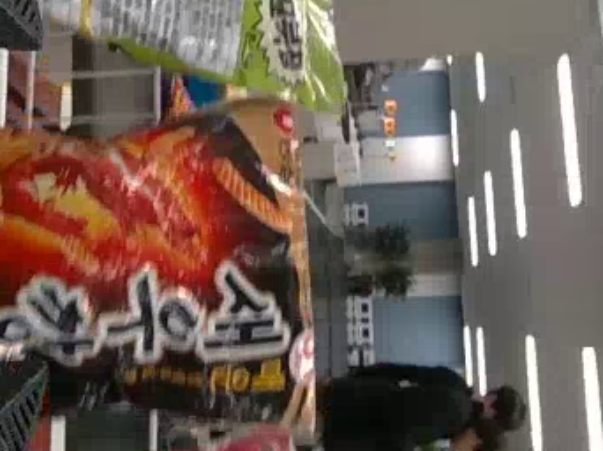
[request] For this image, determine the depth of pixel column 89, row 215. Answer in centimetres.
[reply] 30.6 centimetres.
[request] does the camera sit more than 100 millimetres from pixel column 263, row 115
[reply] Yes.
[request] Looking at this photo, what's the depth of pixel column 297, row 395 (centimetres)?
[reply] 33.7 centimetres.
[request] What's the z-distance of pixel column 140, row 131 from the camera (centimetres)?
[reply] 32.9 centimetres.
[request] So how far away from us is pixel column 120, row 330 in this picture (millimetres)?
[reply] 306 millimetres.
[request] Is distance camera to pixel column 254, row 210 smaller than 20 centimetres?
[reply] No.
